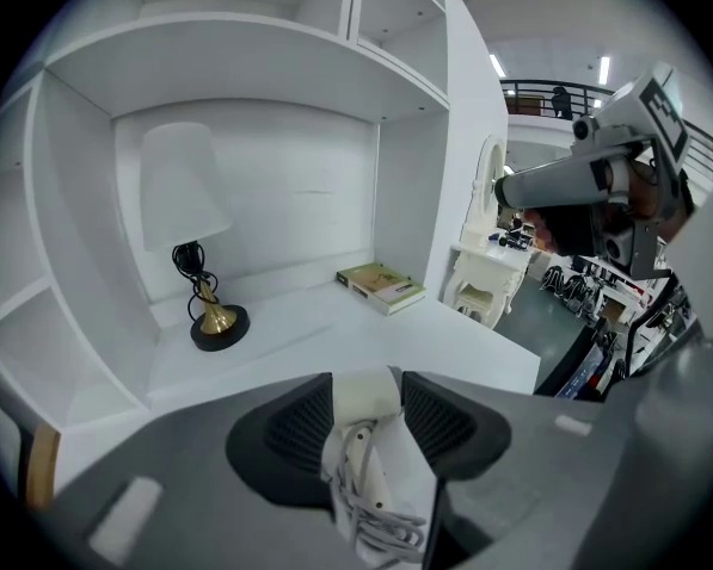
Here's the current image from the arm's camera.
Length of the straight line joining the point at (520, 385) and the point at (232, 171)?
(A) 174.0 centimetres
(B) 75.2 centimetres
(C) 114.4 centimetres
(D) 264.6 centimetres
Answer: B
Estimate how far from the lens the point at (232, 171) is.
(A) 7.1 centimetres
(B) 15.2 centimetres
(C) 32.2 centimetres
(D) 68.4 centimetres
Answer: C
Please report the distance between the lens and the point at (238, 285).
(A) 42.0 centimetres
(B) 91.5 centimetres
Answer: A
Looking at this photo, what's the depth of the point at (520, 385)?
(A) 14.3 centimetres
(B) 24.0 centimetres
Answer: B
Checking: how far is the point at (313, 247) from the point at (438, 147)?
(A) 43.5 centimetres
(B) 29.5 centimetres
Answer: A
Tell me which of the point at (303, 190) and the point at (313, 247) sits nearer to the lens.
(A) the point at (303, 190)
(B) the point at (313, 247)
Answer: A
